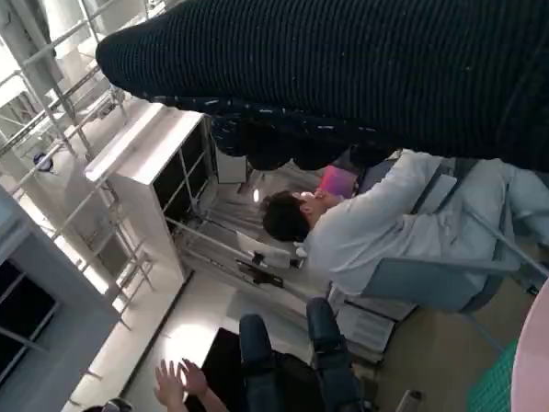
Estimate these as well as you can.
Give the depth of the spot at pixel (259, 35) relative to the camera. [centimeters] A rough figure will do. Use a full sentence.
The range from the camera to the spot at pixel (259, 35) is 7 cm.
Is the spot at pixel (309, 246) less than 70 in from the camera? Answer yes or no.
yes
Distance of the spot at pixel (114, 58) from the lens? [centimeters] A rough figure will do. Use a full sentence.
From the lens, the spot at pixel (114, 58) is about 8 cm away.
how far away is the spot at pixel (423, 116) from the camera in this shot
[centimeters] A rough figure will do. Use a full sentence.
In camera coordinates, the spot at pixel (423, 116) has a depth of 6 cm.
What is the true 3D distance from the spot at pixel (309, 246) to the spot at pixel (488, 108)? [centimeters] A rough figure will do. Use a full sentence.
The straight-line distance between the spot at pixel (309, 246) and the spot at pixel (488, 108) is 111 cm.
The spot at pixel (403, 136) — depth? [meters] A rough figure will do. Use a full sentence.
The depth of the spot at pixel (403, 136) is 0.07 m.
